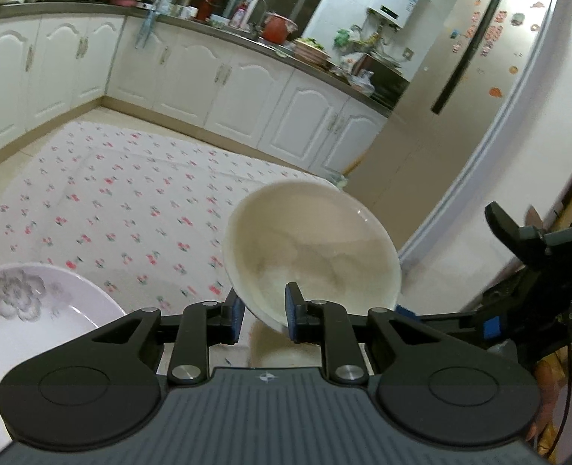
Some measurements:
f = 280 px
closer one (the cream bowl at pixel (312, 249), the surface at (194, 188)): the cream bowl at pixel (312, 249)
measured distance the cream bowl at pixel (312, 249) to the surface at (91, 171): 23.8 centimeters
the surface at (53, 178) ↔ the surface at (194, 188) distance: 16.2 centimeters
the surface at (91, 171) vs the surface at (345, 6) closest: the surface at (91, 171)
